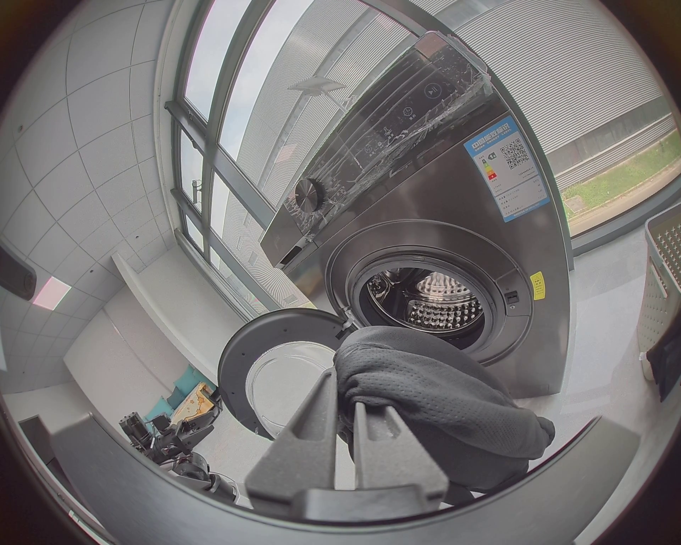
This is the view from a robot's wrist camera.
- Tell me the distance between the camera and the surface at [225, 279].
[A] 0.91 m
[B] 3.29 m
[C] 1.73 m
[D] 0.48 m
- B
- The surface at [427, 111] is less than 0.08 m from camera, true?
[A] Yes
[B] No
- B
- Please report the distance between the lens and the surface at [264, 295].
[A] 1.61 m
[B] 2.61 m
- B
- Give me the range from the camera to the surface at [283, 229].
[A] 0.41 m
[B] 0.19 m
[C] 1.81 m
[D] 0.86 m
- A
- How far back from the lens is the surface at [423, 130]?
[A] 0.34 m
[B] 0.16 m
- B
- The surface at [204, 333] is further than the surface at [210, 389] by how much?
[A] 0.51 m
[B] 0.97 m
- A
